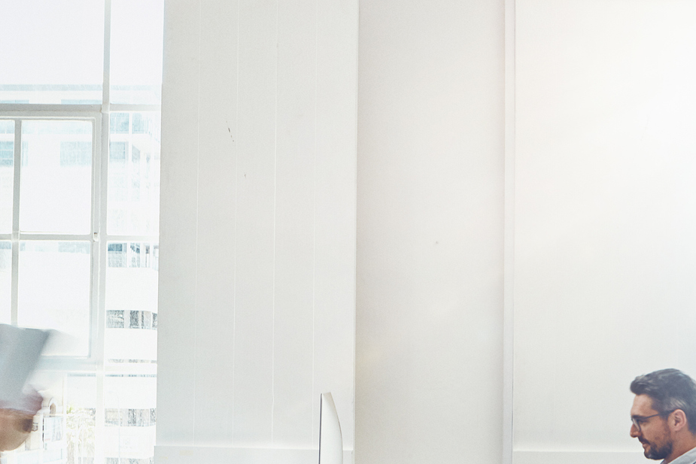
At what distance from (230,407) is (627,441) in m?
1.60

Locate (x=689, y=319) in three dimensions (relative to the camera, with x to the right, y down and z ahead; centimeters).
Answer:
(136, 36, 424)

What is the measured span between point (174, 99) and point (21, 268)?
1.00 metres

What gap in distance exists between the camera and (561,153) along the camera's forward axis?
4.35m

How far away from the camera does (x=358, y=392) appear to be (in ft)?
14.2

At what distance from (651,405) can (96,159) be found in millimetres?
2531

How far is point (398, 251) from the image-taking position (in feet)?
14.4

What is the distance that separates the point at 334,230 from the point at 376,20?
0.93m

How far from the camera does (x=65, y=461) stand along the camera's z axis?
4439 mm

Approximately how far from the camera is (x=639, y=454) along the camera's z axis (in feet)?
13.7

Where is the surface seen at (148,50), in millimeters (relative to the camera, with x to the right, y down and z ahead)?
(-876, -788, 4654)

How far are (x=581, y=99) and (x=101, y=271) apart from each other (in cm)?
214

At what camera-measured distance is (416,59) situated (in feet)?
14.8

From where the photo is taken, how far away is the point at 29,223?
4543mm

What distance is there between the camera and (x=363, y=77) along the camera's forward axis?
4.51 m

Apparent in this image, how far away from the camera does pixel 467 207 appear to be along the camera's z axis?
4.42 metres

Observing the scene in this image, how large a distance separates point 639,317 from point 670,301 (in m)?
0.14

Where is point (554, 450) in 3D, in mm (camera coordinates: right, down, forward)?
(830, 877, 4190)
